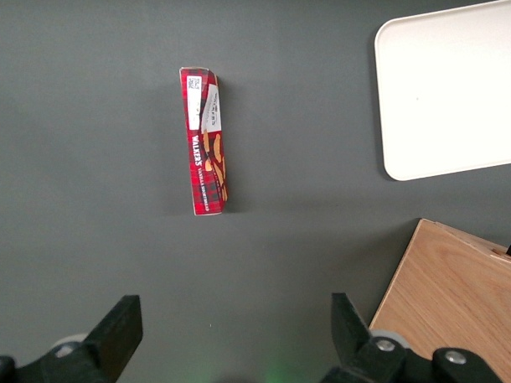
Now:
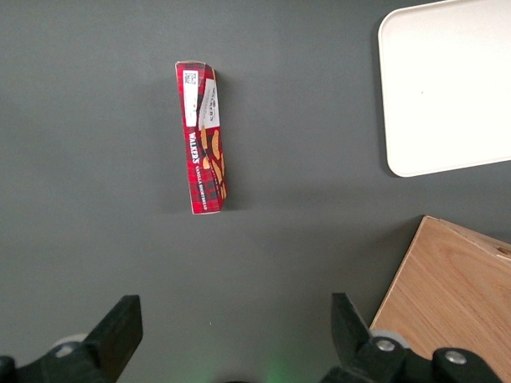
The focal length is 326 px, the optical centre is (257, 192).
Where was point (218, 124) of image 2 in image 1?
[219, 128]
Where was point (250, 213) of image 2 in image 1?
[251, 215]
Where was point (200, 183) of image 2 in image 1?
[202, 185]
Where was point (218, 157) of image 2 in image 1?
[219, 161]
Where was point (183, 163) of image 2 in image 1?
[185, 165]
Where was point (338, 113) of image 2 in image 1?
[337, 118]
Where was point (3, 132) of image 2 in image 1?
[10, 135]
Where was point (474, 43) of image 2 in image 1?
[467, 52]
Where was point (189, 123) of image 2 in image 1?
[192, 127]
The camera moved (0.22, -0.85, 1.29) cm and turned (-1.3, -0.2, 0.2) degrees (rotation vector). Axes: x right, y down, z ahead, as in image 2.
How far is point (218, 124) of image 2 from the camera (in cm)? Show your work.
Same point in image 1: (219, 128)
Lens distortion: small
With the camera's turn undone = (219, 128) rotated by (1.3, 0.2, -0.2) degrees = (220, 120)
Disparity in y = 120 - 124 = -4 px, too small to triangulate
Estimated depth ~ 54.1 cm
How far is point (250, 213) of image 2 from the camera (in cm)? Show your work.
Same point in image 1: (251, 215)
Lens distortion: small
With the camera's turn undone = (251, 215) rotated by (1.3, 0.2, -0.2) degrees = (252, 208)
Disparity in y = 208 - 213 = -5 px, too small to triangulate
Estimated depth ~ 58.4 cm
